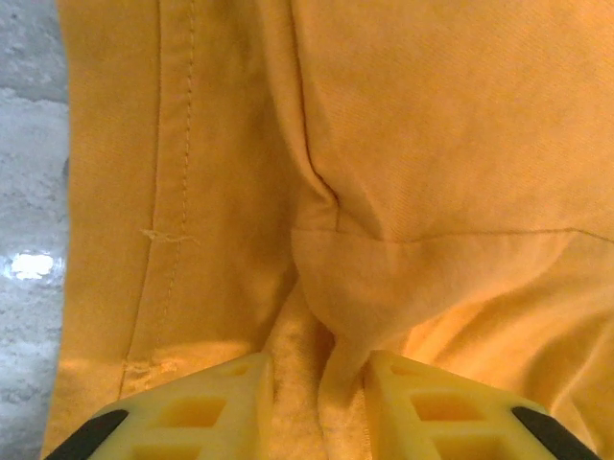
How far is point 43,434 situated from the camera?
3.87 inches

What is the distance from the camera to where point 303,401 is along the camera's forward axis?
0.095m

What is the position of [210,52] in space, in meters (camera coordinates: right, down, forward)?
(-0.020, -0.035, 0.072)

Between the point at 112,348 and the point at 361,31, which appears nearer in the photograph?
the point at 361,31

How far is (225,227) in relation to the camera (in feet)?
0.288

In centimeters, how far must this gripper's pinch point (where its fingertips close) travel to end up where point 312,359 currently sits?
0.3

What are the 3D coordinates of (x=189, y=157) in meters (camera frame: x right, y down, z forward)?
(-0.026, -0.015, 0.080)

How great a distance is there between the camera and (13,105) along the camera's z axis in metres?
0.068

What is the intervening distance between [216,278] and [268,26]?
57 mm

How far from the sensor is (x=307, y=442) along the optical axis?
0.324ft

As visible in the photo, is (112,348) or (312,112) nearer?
(312,112)

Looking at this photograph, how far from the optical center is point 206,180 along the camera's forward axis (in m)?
0.083

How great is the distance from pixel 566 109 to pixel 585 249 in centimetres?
3.9

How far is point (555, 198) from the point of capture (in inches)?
3.48

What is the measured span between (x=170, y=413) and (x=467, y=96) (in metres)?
0.084

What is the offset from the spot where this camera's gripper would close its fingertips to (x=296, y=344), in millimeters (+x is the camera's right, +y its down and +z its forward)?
(-5, -7, 0)

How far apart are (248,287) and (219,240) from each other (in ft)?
0.047

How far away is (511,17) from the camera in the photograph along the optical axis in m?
0.076

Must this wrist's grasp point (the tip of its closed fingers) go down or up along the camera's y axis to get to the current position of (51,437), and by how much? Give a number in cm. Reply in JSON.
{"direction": "down", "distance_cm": 1.9}

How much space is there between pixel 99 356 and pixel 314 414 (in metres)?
0.056

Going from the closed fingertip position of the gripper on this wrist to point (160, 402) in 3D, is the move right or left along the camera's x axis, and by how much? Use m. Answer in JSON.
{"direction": "left", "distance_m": 0.028}

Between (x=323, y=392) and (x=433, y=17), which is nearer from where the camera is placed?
(x=433, y=17)

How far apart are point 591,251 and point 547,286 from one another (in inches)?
0.56

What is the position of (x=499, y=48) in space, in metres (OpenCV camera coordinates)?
(0.038, -0.037, 0.076)

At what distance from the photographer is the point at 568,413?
0.439 ft
